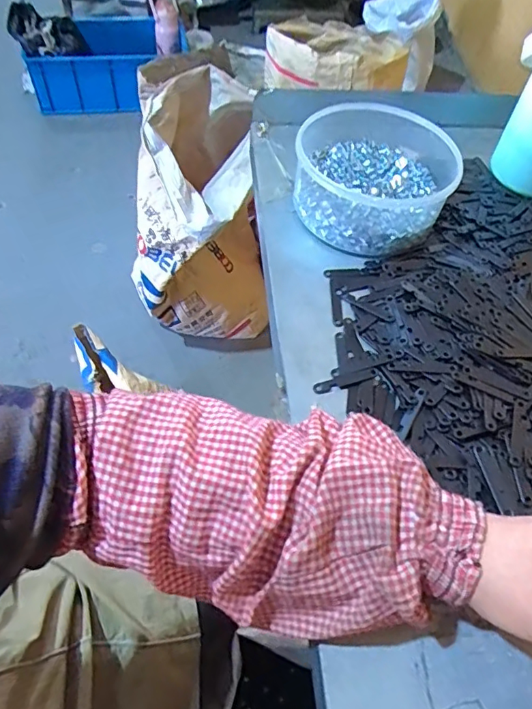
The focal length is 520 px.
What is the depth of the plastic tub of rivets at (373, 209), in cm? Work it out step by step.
Endpoints: (295, 177), (462, 177)
Actual size ≈ 16.0 cm
Size in the image = 462 - 295 = 167 px
Depth = focal length * actual size / size in the image = 520 * 16.0 / 167 = 49.8 cm
